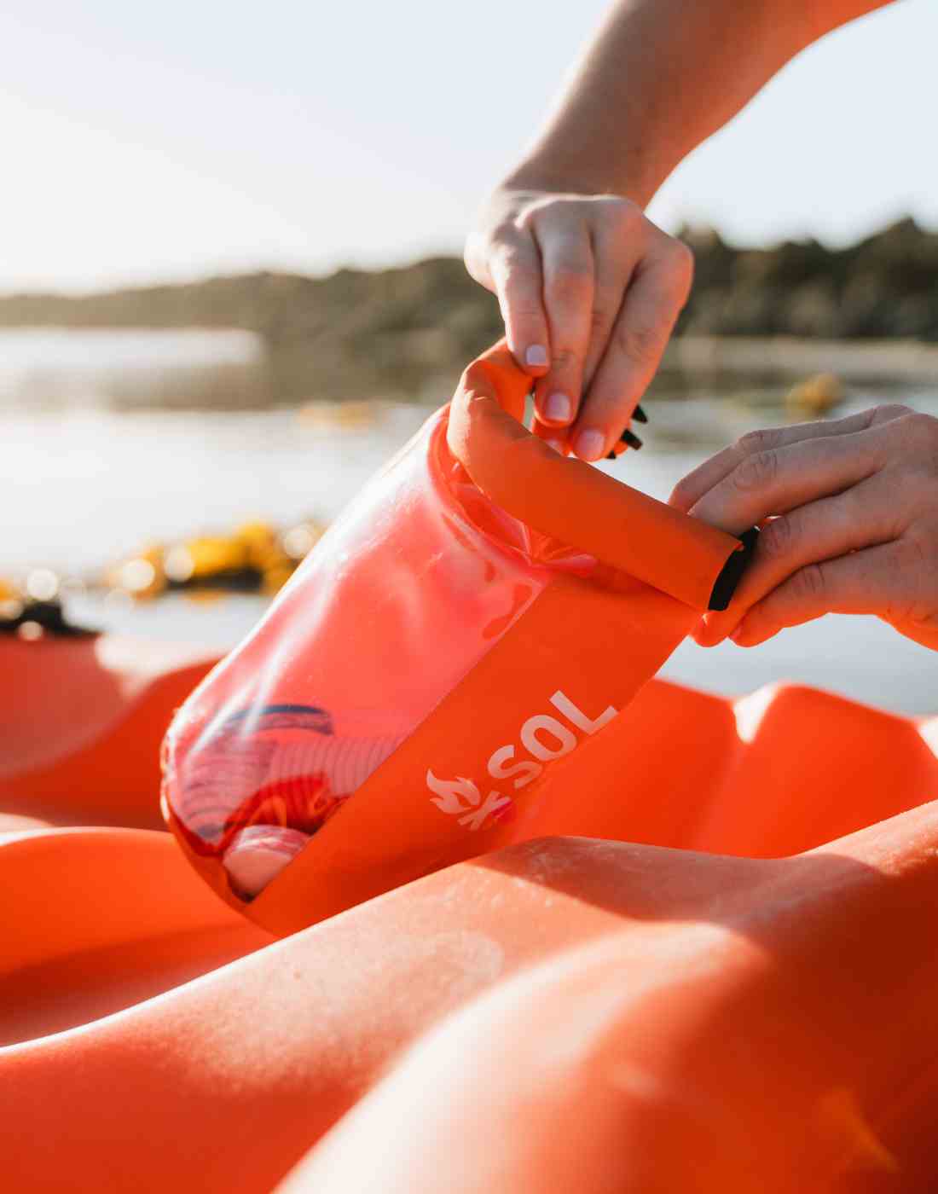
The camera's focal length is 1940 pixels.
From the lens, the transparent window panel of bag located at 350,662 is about 31 inches away.
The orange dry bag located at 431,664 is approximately 5 inches in width.
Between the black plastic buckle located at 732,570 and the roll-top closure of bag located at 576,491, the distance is 3 inches.
